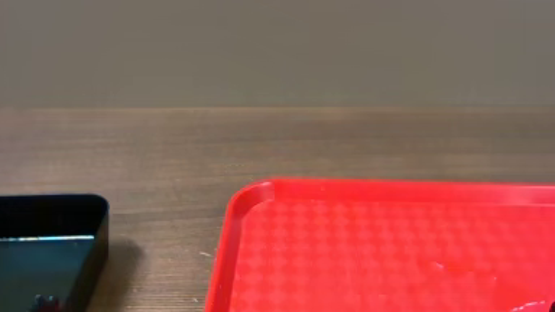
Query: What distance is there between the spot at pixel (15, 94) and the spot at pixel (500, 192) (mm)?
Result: 578
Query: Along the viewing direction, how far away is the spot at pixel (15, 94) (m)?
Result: 0.610
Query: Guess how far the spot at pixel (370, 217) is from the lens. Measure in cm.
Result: 40.4
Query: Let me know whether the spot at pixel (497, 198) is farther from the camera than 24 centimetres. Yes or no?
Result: yes
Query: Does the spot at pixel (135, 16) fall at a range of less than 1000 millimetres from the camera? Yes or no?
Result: yes
